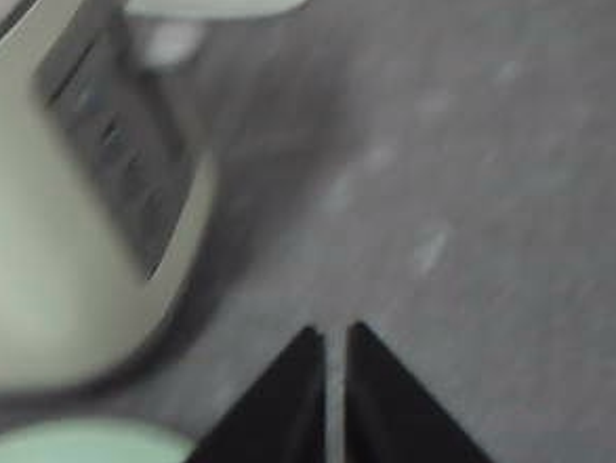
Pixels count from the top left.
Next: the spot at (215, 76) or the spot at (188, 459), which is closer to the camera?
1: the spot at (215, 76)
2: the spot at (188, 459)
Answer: 2
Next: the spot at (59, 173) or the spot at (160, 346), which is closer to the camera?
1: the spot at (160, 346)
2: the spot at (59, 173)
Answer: 2
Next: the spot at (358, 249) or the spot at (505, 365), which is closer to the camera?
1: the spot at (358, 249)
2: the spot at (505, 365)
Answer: 2
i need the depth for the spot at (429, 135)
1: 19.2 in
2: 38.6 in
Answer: 1
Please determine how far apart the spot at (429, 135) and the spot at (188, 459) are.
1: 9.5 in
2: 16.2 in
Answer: 2
